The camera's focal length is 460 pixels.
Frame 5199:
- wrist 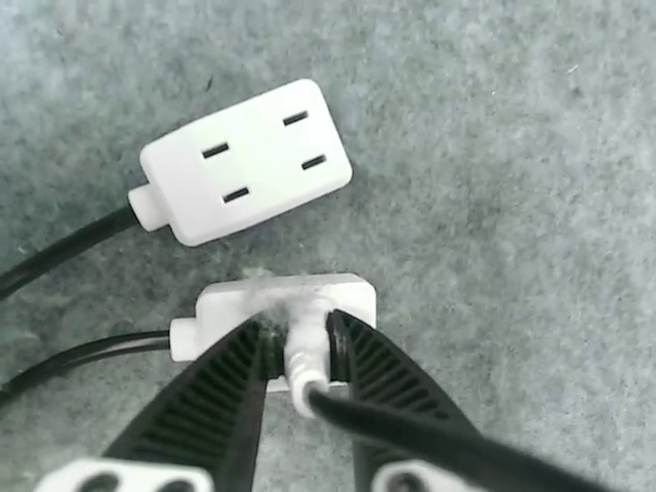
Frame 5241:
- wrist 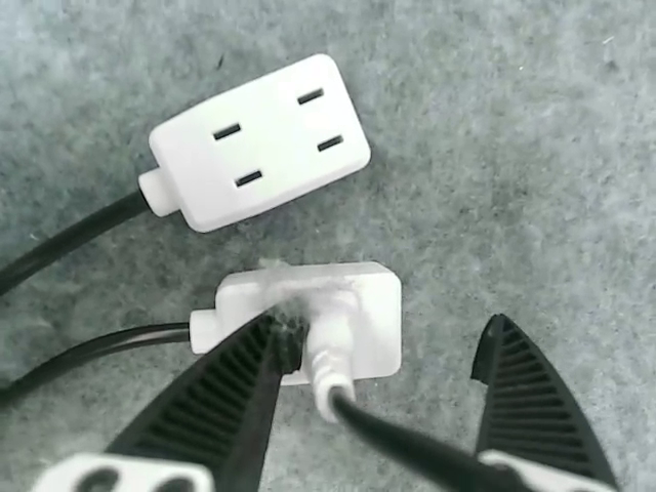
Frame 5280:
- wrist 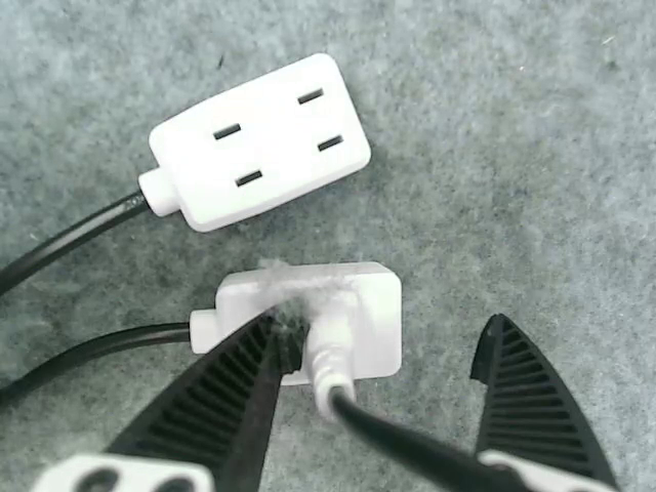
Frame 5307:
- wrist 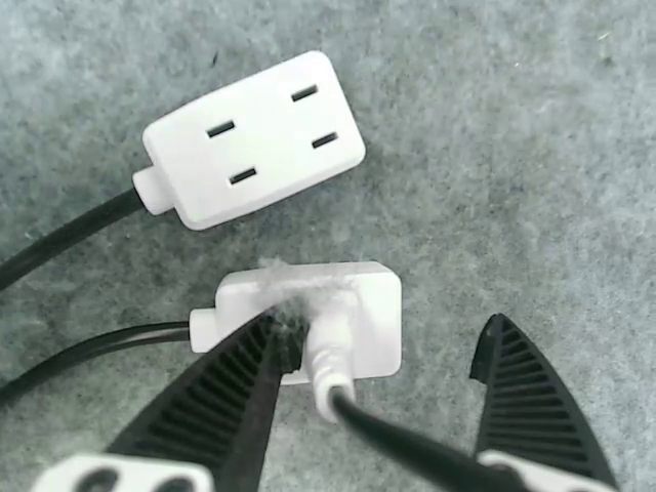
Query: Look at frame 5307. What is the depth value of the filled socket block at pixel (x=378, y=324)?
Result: 5.2 inches
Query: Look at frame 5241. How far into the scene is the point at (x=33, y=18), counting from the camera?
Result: 4.2 inches
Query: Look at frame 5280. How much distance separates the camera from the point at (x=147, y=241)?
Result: 5.1 inches
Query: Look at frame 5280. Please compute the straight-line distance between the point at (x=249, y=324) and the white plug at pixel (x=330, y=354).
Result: 0.9 inches
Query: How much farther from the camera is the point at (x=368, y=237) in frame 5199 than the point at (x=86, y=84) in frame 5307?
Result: 0.9 inches
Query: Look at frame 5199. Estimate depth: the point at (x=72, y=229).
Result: 5.0 inches
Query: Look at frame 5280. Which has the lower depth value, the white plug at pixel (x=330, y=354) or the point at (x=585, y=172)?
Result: the white plug at pixel (x=330, y=354)
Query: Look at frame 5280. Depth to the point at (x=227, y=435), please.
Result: 3.5 inches
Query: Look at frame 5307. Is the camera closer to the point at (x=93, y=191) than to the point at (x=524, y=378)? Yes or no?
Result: no
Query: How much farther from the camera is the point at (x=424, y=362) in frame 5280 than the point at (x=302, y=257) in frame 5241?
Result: 0.8 inches
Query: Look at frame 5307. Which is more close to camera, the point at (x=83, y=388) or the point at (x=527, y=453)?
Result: the point at (x=527, y=453)
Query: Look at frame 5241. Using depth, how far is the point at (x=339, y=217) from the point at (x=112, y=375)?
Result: 3.0 inches
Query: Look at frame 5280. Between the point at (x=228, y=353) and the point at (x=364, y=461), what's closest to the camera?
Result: the point at (x=228, y=353)
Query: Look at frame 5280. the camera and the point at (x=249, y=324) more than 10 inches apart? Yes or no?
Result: no
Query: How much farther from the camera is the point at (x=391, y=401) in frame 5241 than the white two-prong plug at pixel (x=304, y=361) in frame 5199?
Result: 1.5 inches
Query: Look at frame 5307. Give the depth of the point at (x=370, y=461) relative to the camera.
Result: 6.1 inches
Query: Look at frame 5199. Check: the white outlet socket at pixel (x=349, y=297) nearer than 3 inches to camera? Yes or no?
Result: no
